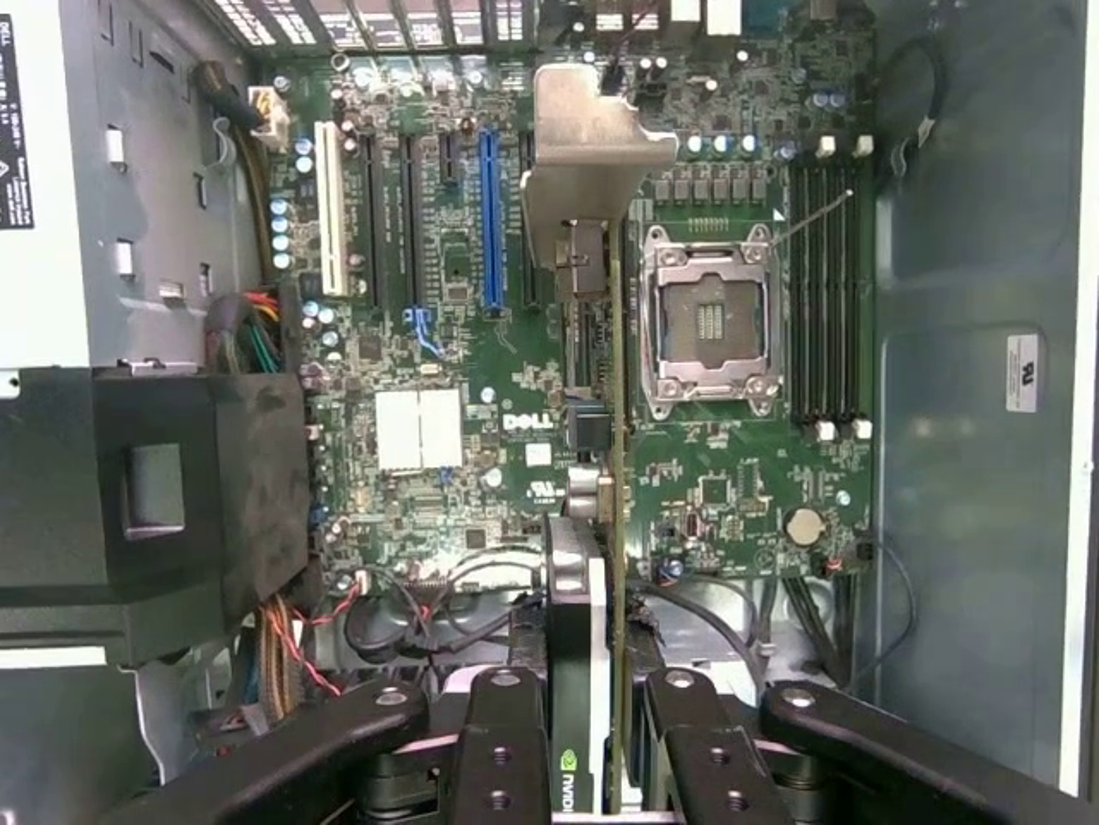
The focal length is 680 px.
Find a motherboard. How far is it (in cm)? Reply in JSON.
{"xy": [459, 391], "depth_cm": 36.1}
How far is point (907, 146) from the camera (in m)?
0.334
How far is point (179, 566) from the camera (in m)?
0.236
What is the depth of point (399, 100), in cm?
34.8
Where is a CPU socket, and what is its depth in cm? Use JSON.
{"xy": [711, 313], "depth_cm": 36.1}
